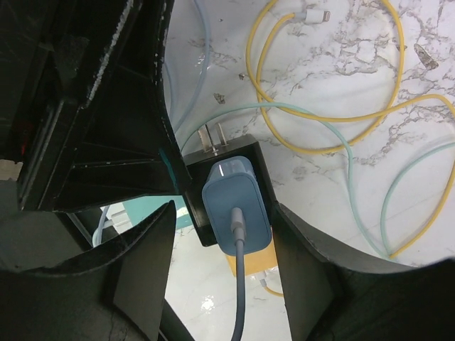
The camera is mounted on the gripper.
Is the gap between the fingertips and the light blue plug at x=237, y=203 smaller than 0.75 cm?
no
